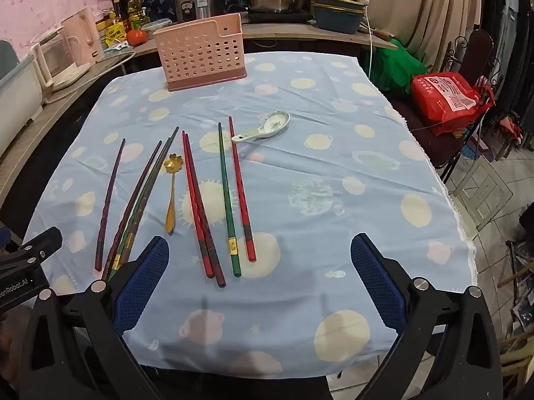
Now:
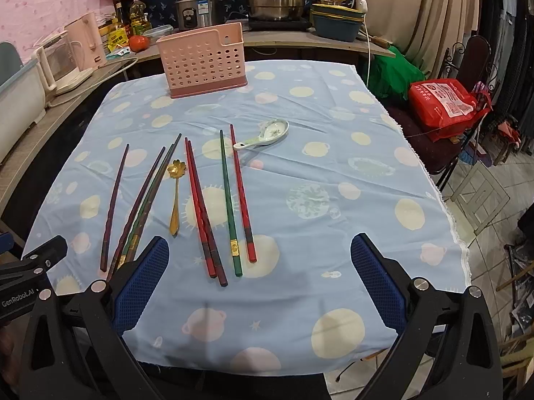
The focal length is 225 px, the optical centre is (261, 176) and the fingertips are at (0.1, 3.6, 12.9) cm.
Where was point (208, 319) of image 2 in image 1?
[206, 321]
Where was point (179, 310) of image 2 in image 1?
[176, 312]
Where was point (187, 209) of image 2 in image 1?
[183, 206]
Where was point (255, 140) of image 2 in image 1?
[254, 132]
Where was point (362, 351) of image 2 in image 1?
[366, 353]
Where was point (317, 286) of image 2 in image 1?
[320, 287]
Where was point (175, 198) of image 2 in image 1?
[171, 194]
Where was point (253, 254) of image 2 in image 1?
[253, 253]
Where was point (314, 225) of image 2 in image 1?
[316, 222]
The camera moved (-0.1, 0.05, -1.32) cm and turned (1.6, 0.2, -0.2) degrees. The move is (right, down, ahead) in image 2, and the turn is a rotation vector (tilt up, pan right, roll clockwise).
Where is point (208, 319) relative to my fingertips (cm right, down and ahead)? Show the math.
Match in image 1: (206, 321)
Lens distortion: too large to triangulate
Depth by eye ~ 17.5 cm
Right of the camera ~ -4.9 cm
Down from the camera ~ 13.4 cm
Offset = (right, down, depth) - fingertips = (-4.9, 13.4, 17.5) - (0.1, 3.6, 12.9) = (-5.0, 9.8, 4.6) cm
Between the fingers? no
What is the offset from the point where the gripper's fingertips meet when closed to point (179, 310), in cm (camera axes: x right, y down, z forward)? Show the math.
Match in image 1: (176, 312)
Lens distortion: noticeable, but triangulation still works here
With the camera's turn undone = (176, 312) rotated by (-1.6, -0.2, 0.2) degrees = (173, 321)
Parallax in y = 321 - 310 = 11 px
Pixels from centre = 321 - 176 = 145 px
Depth = (focal length * move down - pixels from centre * move ahead) / parallax = (225 * 0.05 - 145 * (-1.32)) / 11 = (11.25 - (-191.4)) / 11 = 202.65 / 11 = 18.4 cm
Right of the camera ~ -8.1 cm
Down from the camera ~ 13.4 cm
Offset = (right, down, depth) - fingertips = (-8.1, 13.4, 18.4) - (0.1, 3.6, 12.9) = (-8.2, 9.8, 5.5) cm
Between the fingers? no
